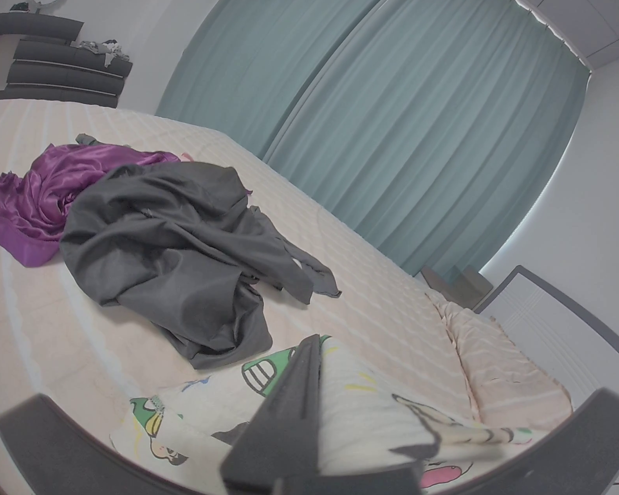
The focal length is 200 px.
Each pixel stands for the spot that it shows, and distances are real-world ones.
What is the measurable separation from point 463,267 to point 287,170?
148.0cm

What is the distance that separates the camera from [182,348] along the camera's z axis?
177 millimetres

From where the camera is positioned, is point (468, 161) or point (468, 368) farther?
point (468, 161)

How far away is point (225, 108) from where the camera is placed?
1.42m

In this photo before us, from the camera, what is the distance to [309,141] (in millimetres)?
1283

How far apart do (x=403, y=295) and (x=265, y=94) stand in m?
1.61

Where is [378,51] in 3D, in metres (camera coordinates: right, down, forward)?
(0.450, -1.313, 0.951)

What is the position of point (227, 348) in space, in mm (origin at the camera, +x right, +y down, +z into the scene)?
(-84, 103, 188)

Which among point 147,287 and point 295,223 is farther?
point 295,223

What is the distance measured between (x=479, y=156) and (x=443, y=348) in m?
1.22

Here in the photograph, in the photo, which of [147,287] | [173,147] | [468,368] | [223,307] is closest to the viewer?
[147,287]

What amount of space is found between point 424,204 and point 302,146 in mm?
914

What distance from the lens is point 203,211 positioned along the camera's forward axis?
248 mm

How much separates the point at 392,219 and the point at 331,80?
104.3 cm

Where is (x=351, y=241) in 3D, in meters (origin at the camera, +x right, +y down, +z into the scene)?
(0.185, -0.024, 0.872)

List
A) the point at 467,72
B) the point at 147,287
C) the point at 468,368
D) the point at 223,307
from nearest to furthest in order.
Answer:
1. the point at 147,287
2. the point at 223,307
3. the point at 468,368
4. the point at 467,72

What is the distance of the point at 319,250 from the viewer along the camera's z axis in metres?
0.60

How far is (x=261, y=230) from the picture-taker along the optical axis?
31.7cm

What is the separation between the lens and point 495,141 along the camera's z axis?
0.90 meters

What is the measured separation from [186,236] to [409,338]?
1.756 ft

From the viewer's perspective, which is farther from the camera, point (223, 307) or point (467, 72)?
point (467, 72)

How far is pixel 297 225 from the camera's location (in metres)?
0.64

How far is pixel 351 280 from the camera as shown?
1.813 feet
